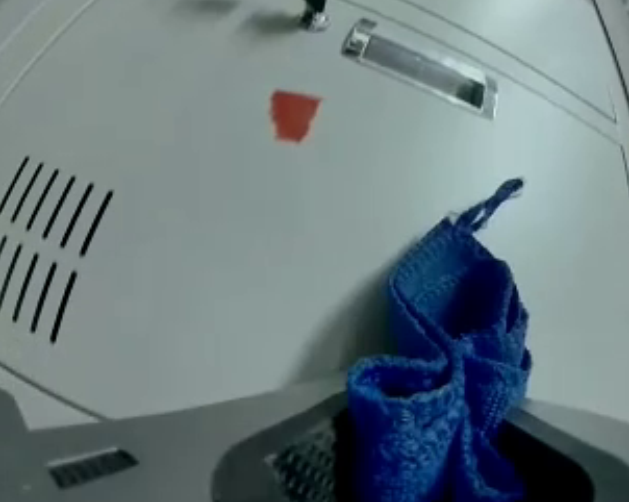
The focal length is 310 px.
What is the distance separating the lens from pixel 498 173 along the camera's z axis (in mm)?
154

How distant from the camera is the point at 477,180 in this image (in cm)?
15.2

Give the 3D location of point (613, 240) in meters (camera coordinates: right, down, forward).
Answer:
(0.200, -0.003, 0.150)

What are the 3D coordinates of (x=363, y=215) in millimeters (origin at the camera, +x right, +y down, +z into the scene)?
(21, -16, 142)

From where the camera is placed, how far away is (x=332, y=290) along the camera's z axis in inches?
5.21

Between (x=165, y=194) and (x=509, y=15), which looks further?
(x=509, y=15)

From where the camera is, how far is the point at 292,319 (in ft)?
0.423

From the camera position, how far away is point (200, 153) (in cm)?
14.5

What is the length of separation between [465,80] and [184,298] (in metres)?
0.199

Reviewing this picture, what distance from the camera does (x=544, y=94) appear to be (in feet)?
0.591

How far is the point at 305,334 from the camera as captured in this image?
0.128m

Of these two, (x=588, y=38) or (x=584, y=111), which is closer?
(x=584, y=111)

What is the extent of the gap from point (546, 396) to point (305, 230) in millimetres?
144

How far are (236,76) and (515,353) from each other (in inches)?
7.15

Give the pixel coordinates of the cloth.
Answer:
(444, 400)

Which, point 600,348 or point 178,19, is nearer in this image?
point 600,348

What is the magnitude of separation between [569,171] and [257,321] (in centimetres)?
21.2

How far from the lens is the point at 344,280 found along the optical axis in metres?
0.134
